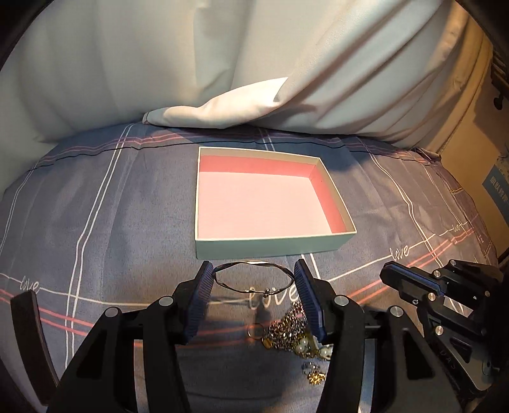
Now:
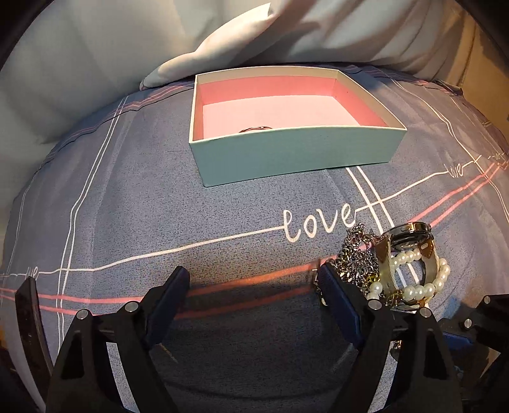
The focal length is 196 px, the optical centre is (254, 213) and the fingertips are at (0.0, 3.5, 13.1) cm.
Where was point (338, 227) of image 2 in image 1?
[285, 301]
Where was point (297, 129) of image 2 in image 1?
[269, 239]
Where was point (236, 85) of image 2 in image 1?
[231, 161]
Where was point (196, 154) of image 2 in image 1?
[198, 244]
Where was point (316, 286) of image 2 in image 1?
[264, 337]
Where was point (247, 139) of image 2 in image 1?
[235, 242]
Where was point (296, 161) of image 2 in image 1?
[265, 251]
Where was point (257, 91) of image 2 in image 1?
[248, 168]
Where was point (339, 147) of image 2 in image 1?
[298, 246]
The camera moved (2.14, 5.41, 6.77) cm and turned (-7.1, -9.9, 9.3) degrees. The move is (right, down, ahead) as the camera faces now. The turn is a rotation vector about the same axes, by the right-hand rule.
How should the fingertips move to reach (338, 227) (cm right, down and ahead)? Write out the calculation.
Match in image 1: (285, 301)
Lens distortion: too large to triangulate
Depth ≈ 13.6 cm
Right of the camera ≈ 6.2 cm
Down from the camera ≈ 1.0 cm
From the fingertips = (right, down, depth) − fingertips = (6.2, 1.0, 13.6) − (0.0, 3.5, 13.1) = (6.2, -2.5, 0.5) cm
Is that point where the fingertips would close? no
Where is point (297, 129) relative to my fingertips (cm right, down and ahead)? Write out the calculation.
Match in image 1: (269, 239)
Lens distortion: too large to triangulate
Depth ≈ 12.3 cm
Right of the camera ≈ 2.9 cm
Down from the camera ≈ -5.8 cm
From the fingertips = (right, down, depth) − fingertips = (2.9, -5.8, 12.3) − (0.0, 3.5, 13.1) = (2.9, -9.3, -0.8) cm
Is that point where the fingertips would close? no
